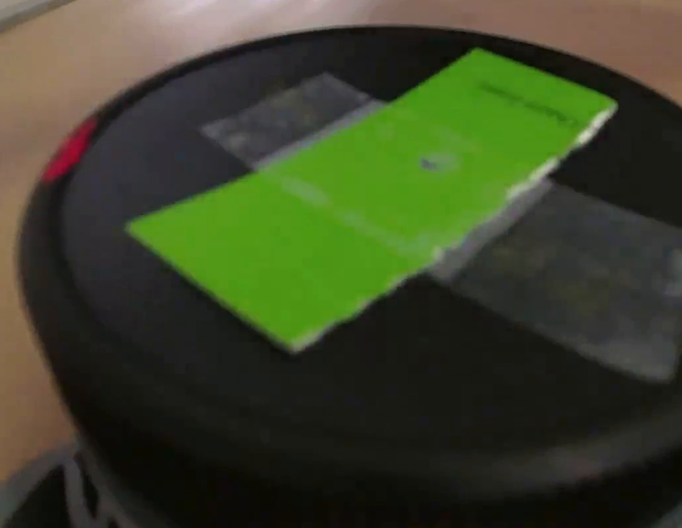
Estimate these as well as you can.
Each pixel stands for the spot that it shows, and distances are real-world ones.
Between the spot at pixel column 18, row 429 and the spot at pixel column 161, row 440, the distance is 105 millimeters.
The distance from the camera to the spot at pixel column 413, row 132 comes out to 72 millimeters.
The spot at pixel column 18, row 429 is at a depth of 134 millimeters.
